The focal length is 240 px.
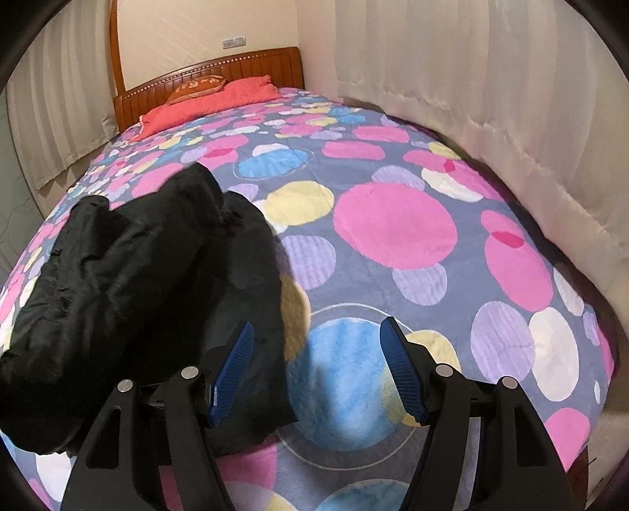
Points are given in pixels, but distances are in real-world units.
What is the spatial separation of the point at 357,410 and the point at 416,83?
67.8 cm

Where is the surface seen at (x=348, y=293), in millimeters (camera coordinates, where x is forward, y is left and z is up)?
(224, -29, -29)

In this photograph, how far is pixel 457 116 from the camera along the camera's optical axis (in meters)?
0.388

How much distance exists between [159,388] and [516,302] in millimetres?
306

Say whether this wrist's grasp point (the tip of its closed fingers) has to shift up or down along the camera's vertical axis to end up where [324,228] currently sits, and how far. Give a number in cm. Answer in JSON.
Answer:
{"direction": "up", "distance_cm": 7.7}

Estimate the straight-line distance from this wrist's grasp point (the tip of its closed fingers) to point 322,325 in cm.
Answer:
7.7

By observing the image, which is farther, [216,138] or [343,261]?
[216,138]

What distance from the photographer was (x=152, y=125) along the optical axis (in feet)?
3.222

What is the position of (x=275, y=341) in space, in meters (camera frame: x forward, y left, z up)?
(0.150, 0.027, -0.051)

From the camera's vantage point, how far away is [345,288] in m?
0.228

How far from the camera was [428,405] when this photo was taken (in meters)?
0.059

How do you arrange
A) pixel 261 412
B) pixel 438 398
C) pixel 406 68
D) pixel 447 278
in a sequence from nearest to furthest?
pixel 438 398 < pixel 261 412 < pixel 447 278 < pixel 406 68

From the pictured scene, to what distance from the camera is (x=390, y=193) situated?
1.074 ft

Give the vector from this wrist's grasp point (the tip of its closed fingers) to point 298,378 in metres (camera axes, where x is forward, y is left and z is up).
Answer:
(0.046, 0.016, -0.055)

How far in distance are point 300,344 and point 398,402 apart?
0.307ft

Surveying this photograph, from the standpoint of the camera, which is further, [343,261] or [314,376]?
[343,261]

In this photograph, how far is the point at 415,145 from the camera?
475mm

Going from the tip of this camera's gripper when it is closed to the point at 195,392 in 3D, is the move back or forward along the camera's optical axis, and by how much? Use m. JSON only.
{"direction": "back", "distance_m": 0.065}

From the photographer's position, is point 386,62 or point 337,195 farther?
point 386,62

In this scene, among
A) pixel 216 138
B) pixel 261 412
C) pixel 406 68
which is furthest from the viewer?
pixel 216 138

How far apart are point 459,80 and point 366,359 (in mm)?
541

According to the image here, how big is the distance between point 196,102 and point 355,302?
1.411 metres

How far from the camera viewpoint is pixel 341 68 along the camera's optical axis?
0.713 meters

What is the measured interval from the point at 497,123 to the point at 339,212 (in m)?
0.325

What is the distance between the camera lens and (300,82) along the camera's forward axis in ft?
4.567

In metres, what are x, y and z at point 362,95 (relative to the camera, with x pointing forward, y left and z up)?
(0.698, -0.160, 0.595)

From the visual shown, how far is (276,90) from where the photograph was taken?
1135mm
